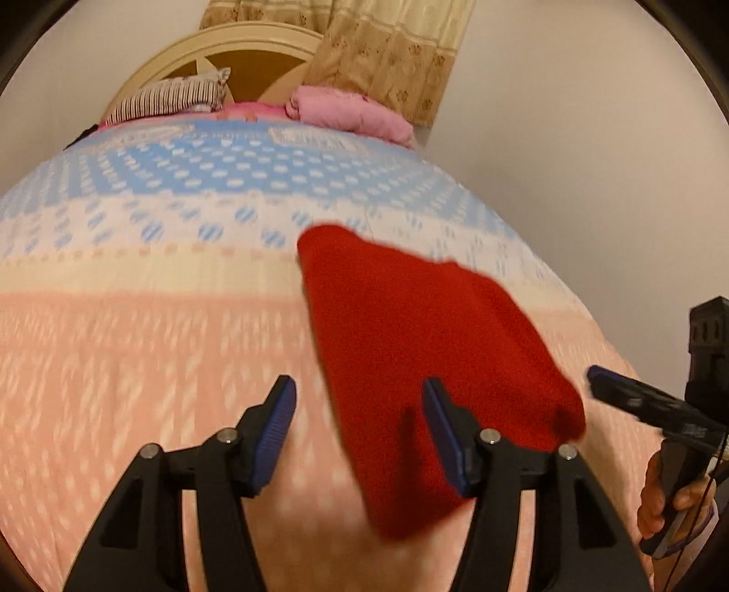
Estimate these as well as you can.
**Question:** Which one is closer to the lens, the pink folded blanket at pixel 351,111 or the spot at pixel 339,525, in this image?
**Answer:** It's the spot at pixel 339,525.

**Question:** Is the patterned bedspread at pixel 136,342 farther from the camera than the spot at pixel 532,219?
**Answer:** no

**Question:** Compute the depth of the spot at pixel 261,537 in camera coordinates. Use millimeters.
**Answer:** Approximately 108 mm.

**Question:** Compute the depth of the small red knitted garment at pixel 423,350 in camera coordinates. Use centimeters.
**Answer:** Somewhere near 20.0 cm.

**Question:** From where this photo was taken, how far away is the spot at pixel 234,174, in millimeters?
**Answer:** It's about 427 mm away.

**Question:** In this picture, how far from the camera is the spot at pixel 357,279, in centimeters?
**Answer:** 24.0 cm.

